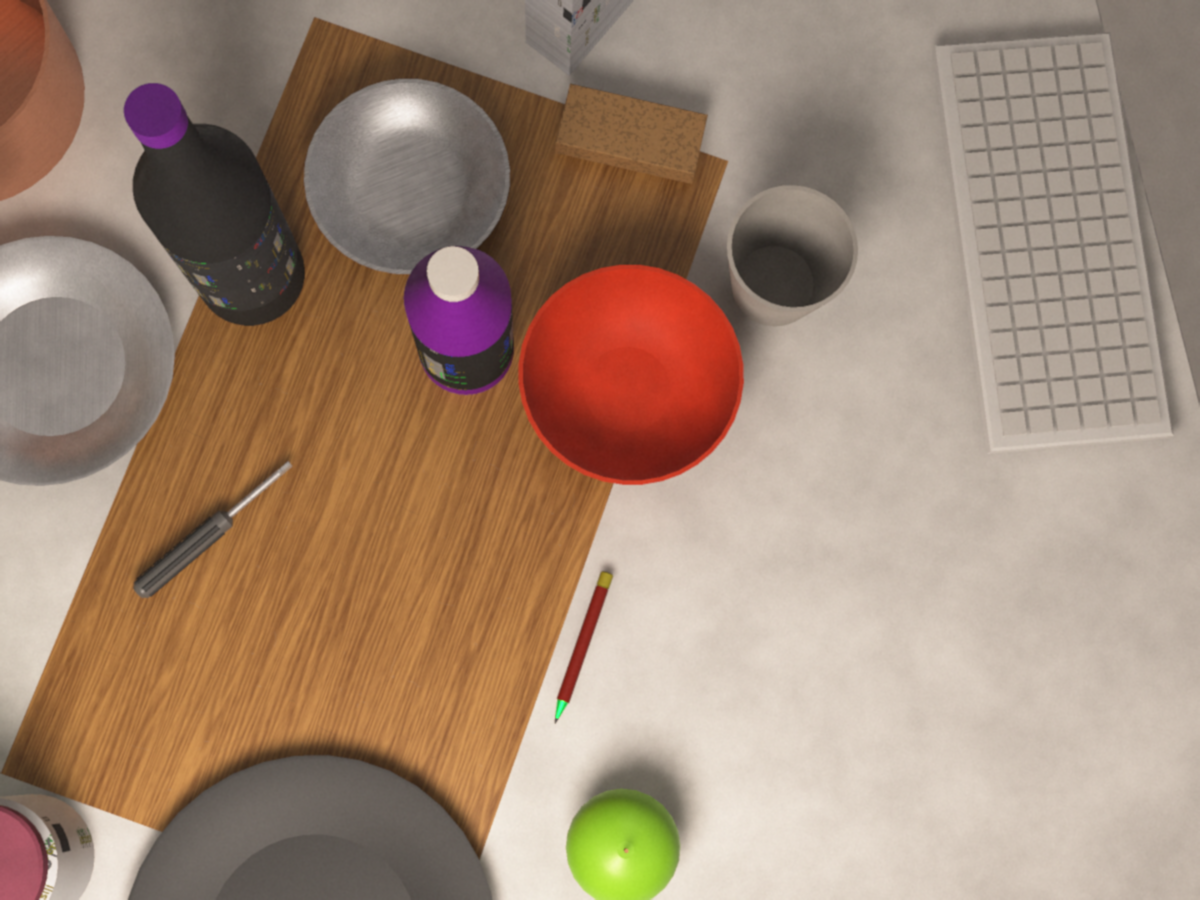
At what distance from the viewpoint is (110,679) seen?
110.9 centimetres

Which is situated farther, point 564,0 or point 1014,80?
point 1014,80

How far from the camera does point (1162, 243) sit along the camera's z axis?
199.1 cm

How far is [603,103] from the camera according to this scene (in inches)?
46.16

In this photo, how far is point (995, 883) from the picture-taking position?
1.106 metres

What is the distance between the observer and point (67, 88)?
1.138 meters

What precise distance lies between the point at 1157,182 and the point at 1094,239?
35.85 inches

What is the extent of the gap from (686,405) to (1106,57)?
0.402 meters

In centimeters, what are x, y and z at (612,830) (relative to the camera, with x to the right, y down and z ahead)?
(0.8, 23.9, 103.9)

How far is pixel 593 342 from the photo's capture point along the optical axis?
1157 millimetres

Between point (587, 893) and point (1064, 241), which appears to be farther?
point (1064, 241)

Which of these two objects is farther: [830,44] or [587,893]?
[830,44]

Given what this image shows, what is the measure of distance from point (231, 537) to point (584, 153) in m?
0.365

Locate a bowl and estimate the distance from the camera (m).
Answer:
(405,174), 1.176 m

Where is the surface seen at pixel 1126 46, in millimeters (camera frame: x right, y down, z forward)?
(648, -497, 2036)

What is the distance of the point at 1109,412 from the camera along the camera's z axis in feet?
3.776

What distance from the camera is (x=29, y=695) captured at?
110.6 centimetres

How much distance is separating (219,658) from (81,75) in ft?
1.403
